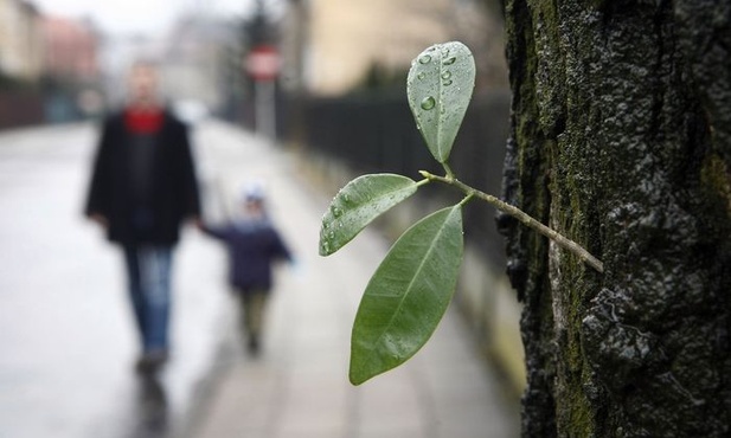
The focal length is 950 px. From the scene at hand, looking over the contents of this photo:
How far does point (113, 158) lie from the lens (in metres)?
5.37

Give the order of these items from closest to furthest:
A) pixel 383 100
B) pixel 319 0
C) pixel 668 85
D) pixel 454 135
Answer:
pixel 668 85 < pixel 454 135 < pixel 383 100 < pixel 319 0

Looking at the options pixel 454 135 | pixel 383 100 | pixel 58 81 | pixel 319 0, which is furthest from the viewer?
pixel 58 81

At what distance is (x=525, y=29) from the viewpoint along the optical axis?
0.92 metres

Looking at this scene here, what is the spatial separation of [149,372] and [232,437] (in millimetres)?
1363

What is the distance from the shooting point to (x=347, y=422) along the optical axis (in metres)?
4.53

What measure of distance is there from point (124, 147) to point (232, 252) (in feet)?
3.33

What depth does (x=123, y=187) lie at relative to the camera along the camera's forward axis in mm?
5344

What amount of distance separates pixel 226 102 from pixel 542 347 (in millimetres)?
66484

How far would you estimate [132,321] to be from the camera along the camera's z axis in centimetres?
700

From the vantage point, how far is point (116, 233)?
17.6 feet

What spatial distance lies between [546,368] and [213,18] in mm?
65193

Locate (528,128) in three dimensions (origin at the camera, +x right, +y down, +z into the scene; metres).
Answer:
(0.16, -0.09, 0.93)

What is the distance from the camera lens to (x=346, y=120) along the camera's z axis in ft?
53.9

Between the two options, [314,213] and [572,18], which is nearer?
[572,18]

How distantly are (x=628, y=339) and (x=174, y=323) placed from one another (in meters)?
6.45

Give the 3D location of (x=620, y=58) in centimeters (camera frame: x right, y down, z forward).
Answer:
(18, -11, 65)

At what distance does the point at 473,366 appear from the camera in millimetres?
5430

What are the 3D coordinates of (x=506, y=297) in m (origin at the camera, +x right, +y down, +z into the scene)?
(0.88, 0.49, 5.94)

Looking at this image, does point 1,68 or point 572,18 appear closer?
point 572,18

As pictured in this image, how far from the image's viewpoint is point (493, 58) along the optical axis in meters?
13.4

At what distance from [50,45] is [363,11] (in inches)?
2143

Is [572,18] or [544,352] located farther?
[544,352]
